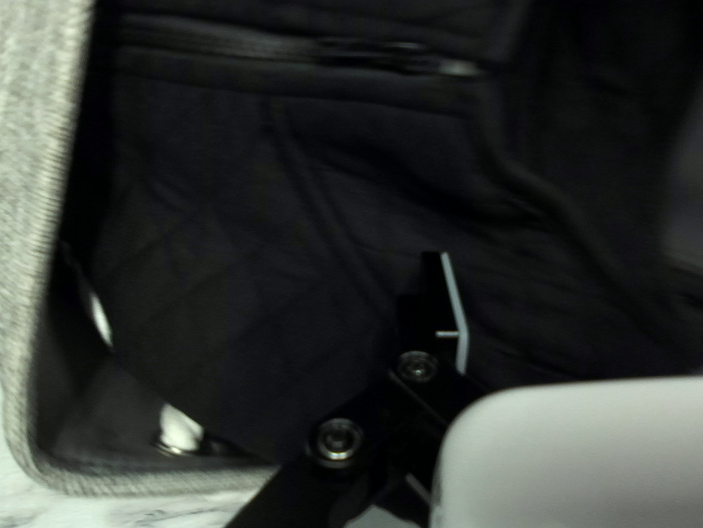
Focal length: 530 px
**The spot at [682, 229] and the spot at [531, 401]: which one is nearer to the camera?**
the spot at [531, 401]

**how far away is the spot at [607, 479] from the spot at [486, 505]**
1.6 centimetres

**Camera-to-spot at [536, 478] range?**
6.6 centimetres

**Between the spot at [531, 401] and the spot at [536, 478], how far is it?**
1.3 centimetres

